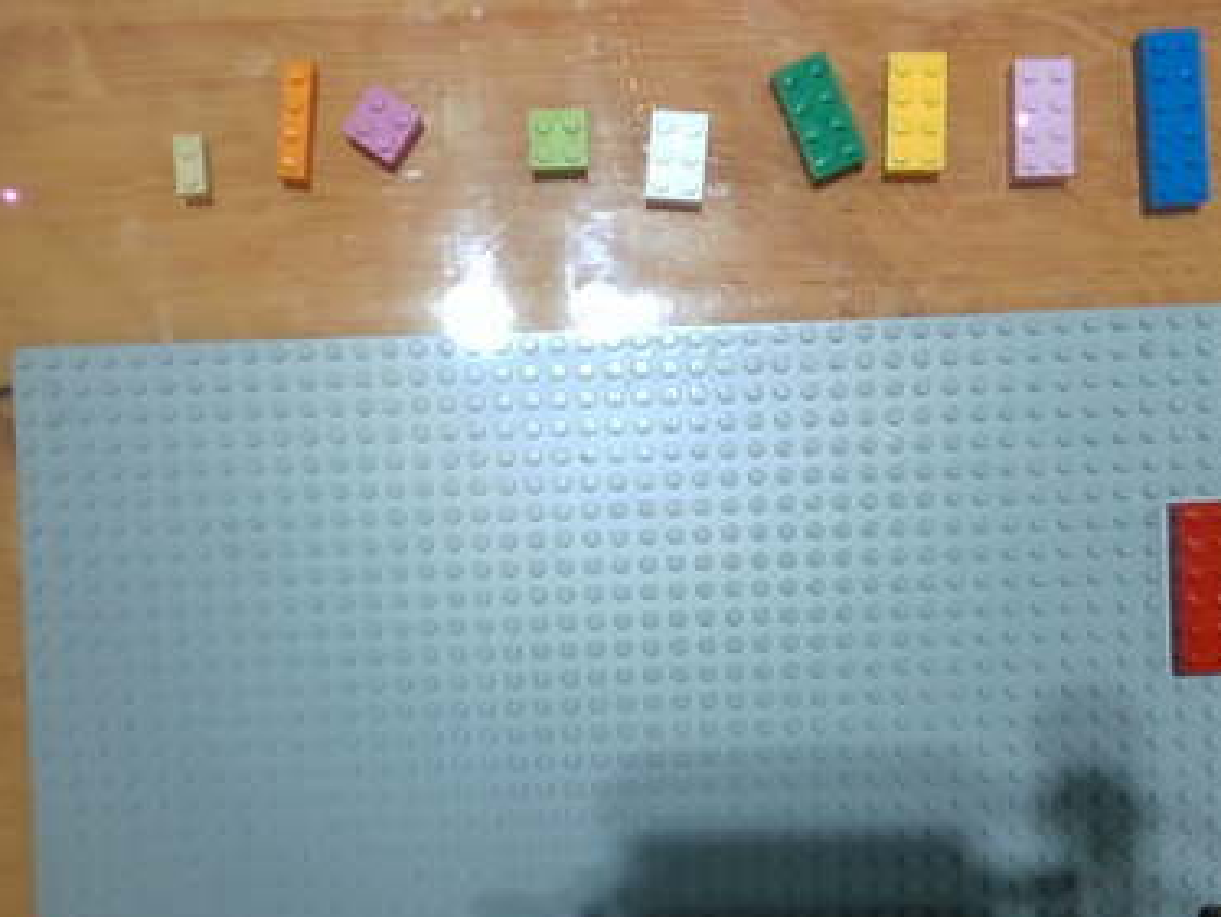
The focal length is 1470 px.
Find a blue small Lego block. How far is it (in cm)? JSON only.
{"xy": [1167, 50], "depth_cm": 41.0}
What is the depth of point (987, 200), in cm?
42.3
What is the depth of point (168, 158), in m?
0.423
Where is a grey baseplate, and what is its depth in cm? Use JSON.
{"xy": [602, 654], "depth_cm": 42.4}
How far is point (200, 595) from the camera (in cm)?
42.5
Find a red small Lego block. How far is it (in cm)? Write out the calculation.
Pixel: (1203, 520)
Endpoints: (1203, 504), (1207, 674)
Apparent size = √((1207 - 1203)² + (674 - 504)²) = 170 px
True size ≈ 4.8 cm
Distance from the camera = focal length · true size / apparent size = 1470 · 4.8 / 170 = 41.5 cm
